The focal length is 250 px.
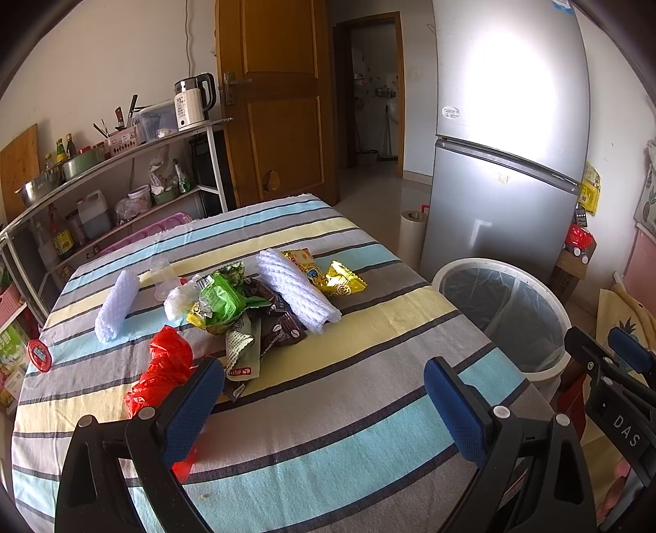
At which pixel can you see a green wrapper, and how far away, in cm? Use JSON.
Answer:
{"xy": [219, 301], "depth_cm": 21.5}

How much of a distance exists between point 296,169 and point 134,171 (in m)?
0.971

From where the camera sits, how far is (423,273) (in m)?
0.937

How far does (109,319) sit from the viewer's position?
0.660ft

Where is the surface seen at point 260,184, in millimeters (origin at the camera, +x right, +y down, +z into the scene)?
(-355, -567, 1280)

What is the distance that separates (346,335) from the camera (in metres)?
0.217

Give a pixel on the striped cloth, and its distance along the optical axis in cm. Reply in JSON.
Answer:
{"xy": [328, 410], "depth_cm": 16.3}

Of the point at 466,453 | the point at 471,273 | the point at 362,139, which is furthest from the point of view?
the point at 362,139

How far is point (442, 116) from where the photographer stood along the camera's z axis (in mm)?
577

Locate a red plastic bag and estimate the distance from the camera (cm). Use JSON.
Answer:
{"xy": [164, 373], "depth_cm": 14.4}

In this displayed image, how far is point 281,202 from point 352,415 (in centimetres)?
43.2

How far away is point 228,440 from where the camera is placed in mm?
144

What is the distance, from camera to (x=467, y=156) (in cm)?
58.5

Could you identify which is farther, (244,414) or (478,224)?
(478,224)

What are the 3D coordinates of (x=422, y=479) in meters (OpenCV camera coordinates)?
(0.061, 0.122, 0.116)

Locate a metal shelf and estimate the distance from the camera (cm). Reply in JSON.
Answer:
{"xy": [161, 143], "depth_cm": 78.7}

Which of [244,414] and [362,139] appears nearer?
[244,414]

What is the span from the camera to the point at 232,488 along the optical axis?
115 millimetres

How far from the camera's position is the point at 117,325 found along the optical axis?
0.212 metres

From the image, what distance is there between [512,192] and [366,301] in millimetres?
639

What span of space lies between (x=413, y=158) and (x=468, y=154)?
1.998 m
